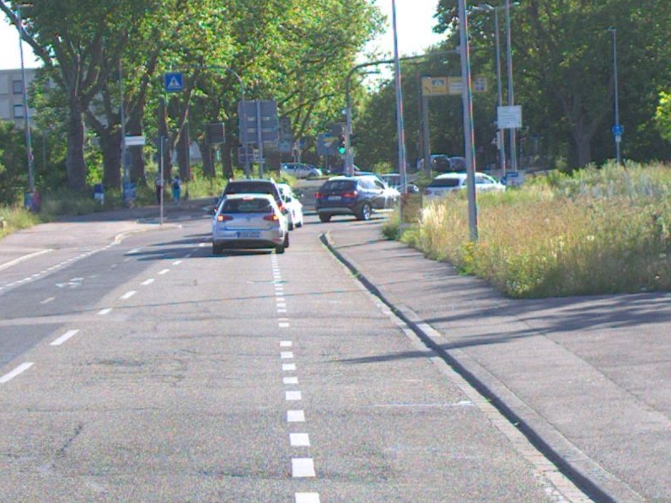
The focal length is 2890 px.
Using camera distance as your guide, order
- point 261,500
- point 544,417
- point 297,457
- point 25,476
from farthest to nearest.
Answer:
1. point 544,417
2. point 297,457
3. point 25,476
4. point 261,500

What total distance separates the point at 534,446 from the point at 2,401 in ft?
16.2

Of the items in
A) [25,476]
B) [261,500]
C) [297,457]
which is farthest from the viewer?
[297,457]

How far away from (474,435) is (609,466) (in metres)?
1.88

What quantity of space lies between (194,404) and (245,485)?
17.8 ft

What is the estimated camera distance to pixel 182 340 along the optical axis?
28012mm

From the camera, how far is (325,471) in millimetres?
15224

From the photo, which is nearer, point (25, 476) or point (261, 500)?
point (261, 500)

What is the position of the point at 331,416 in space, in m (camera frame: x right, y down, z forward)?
(-0.02, 1.05, 18.55)

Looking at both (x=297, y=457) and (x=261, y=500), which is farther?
(x=297, y=457)

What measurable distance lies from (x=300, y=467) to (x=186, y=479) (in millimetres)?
877

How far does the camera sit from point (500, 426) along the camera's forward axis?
713 inches

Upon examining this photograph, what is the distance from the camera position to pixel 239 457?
52.5ft

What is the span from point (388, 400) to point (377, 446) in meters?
3.58

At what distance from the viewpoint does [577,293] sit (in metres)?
33.3

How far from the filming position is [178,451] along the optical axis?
16437mm

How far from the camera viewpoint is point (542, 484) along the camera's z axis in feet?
48.1

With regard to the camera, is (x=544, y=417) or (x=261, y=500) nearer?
(x=261, y=500)

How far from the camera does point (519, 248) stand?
1712 inches

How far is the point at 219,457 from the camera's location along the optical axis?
16.1 meters

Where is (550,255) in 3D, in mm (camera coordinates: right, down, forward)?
(2934, 56, 39436)

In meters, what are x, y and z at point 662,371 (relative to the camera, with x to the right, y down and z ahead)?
(2.45, 0.89, 21.59)

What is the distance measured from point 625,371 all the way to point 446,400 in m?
2.29
